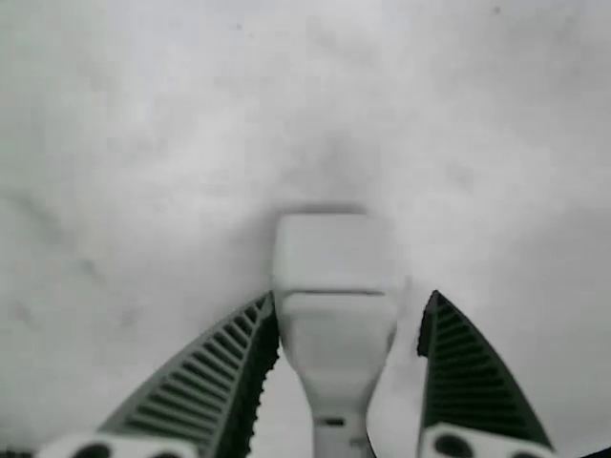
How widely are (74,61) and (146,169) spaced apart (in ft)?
0.090

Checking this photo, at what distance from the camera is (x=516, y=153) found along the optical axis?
11.1 cm

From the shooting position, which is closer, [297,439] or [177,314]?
[177,314]

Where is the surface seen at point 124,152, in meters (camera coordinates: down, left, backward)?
(-0.019, 0.044, -0.104)

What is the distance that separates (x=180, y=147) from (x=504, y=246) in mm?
96

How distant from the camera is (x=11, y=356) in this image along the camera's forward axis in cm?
14.6

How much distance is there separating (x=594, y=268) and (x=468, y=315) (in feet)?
0.135

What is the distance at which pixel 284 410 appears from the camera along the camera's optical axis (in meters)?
0.177

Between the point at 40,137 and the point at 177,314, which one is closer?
the point at 40,137

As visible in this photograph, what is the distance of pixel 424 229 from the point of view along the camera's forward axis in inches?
4.88

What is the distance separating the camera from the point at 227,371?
0.307 feet

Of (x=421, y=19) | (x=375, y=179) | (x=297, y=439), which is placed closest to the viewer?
(x=421, y=19)

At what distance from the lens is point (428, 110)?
0.103 metres

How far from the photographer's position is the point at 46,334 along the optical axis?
0.141 m

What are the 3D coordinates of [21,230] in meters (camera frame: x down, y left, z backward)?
(0.000, 0.076, -0.116)

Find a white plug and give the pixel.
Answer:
[335, 278]

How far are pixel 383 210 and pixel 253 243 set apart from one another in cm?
3.8

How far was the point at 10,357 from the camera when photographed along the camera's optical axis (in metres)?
0.146
